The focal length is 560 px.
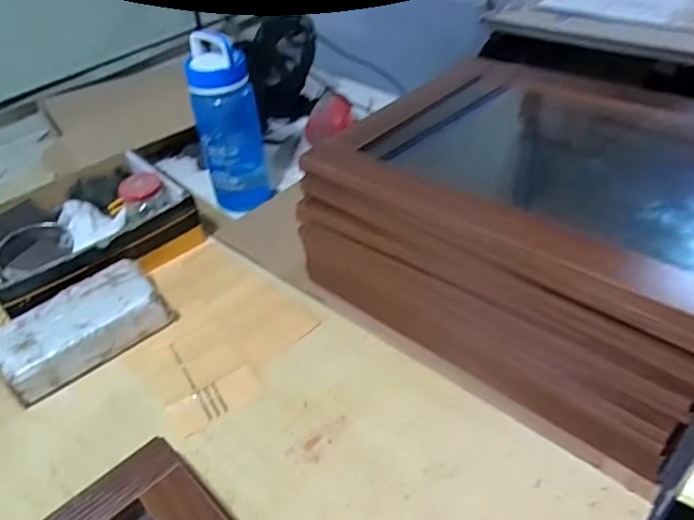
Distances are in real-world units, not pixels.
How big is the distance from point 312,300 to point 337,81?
0.78 meters

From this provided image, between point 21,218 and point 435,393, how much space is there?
685 millimetres

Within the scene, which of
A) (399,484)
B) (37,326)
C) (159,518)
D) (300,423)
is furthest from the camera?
(37,326)

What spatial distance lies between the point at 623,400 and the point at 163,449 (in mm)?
437

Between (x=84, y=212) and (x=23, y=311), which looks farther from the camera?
(x=84, y=212)

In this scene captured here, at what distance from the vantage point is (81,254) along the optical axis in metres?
0.74

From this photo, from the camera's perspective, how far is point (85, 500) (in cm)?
50.6

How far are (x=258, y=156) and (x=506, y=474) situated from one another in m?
0.64

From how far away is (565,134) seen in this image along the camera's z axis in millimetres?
771

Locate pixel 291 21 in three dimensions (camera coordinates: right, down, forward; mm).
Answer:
(-122, -518, 1211)

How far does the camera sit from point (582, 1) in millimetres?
1697

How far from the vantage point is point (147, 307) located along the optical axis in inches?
27.69

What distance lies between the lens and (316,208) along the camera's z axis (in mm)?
706

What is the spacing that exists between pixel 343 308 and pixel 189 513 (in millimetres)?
337

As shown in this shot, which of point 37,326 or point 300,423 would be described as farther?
point 37,326

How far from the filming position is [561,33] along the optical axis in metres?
1.66

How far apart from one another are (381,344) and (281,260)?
23.2cm

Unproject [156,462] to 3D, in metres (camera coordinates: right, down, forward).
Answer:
(-0.185, 0.196, 0.529)

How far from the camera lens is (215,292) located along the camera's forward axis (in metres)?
0.80

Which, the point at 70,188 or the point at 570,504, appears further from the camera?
the point at 70,188

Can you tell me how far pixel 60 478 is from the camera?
1.947 feet

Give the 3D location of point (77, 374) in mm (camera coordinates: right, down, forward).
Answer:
(-339, 144, 682)

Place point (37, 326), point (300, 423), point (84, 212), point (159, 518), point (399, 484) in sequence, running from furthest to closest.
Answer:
point (84, 212) → point (37, 326) → point (300, 423) → point (399, 484) → point (159, 518)
